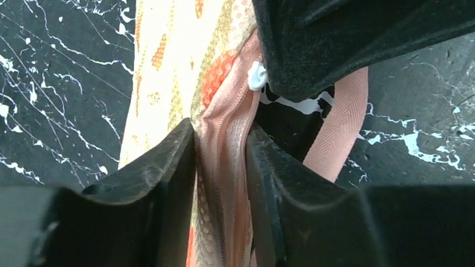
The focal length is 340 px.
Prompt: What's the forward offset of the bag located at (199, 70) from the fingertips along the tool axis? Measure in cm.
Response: Estimated 0.9 centimetres.

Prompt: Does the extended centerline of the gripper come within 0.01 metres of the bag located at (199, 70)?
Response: No

